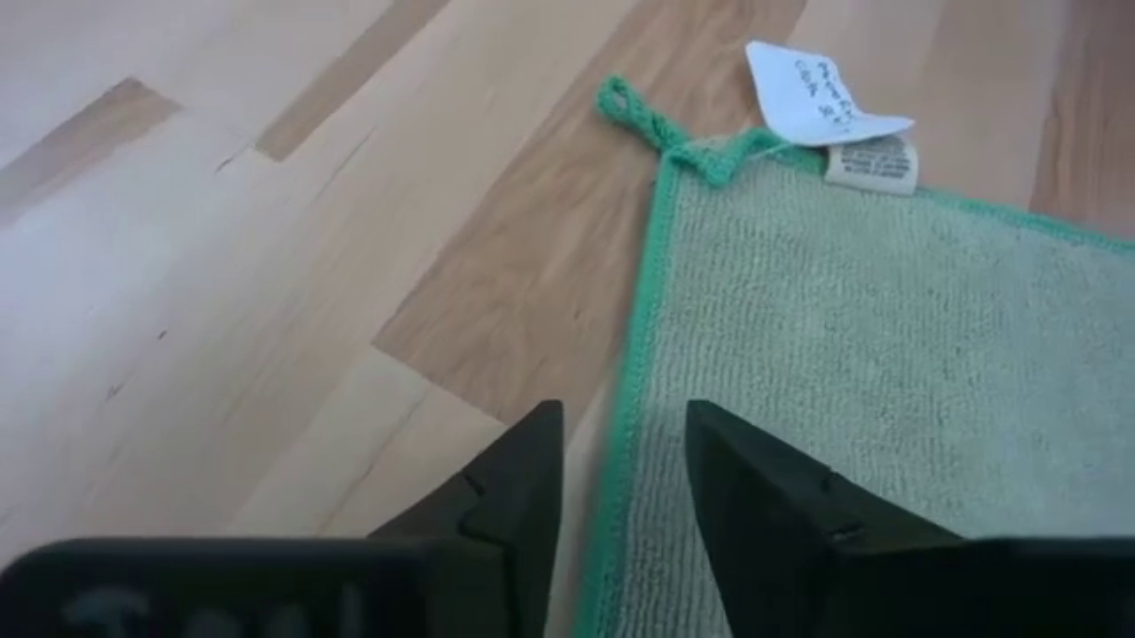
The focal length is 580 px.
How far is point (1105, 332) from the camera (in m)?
0.156
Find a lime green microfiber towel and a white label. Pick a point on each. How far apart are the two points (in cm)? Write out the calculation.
Lime green microfiber towel: pixel (905, 326), depth ≈ 14.5 cm
White label: pixel (813, 116), depth ≈ 16.9 cm
Offset in the image plane ≈ 6.4 cm
Depth offset = 16.9 - 14.5 = 2.4 cm
Straight-line distance = √(offset in the image plane² + depth offset²) = √(6.4² + 2.4²) = 6.8 cm
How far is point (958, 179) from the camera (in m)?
0.170
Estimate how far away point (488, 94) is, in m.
0.152
